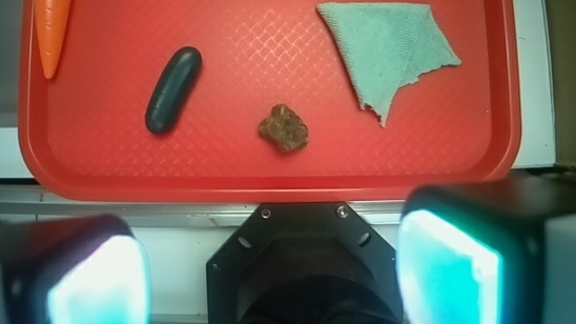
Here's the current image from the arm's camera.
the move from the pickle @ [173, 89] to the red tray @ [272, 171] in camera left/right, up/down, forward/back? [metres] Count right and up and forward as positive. +0.076, -0.066, +0.016
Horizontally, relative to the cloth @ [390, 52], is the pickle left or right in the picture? left
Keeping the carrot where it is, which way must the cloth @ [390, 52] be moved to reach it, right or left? left
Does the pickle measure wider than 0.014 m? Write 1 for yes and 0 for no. 1
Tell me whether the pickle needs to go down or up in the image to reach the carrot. up
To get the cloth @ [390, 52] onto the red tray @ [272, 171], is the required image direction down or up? down
